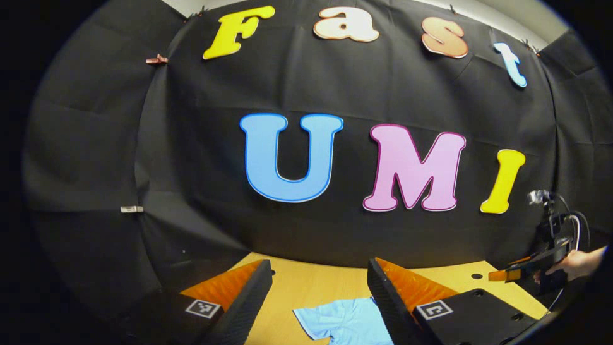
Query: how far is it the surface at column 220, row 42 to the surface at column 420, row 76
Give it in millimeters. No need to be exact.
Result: Estimated: 769 mm.
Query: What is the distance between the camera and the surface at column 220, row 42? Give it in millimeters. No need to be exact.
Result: Depth: 594 mm.
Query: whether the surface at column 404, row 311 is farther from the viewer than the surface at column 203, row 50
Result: No
